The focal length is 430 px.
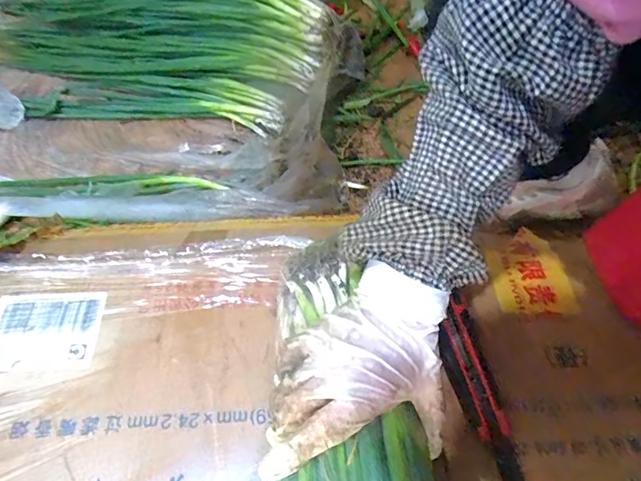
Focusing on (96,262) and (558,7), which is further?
(96,262)

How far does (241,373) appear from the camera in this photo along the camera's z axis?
0.393 m

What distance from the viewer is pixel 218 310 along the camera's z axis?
42.2cm

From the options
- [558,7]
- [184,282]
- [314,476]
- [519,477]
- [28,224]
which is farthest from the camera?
[28,224]

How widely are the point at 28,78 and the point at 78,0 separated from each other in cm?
17.9

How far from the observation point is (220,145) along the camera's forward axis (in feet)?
2.465

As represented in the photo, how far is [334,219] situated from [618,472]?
14.68 inches

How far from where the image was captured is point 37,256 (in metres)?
0.462

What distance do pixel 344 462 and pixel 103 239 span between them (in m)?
0.406

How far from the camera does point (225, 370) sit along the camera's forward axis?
395 mm

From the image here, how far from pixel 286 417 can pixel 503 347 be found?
0.233 metres

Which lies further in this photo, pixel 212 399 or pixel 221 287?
pixel 221 287

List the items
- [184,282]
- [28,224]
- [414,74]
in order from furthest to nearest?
[414,74] → [28,224] → [184,282]

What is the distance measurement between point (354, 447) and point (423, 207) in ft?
0.532

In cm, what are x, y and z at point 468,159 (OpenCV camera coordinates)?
(9.9, -5.4, 29.0)

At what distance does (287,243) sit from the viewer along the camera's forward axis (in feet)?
1.542

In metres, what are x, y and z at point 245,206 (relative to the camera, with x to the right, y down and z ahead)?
(-0.103, -0.048, 0.599)

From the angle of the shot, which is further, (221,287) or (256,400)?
(221,287)

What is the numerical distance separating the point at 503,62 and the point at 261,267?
28.6cm

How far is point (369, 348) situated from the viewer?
0.963 ft

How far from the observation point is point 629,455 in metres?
0.369

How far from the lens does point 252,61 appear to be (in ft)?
2.698

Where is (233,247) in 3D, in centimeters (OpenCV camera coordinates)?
(-9.4, 0.7, 46.8)
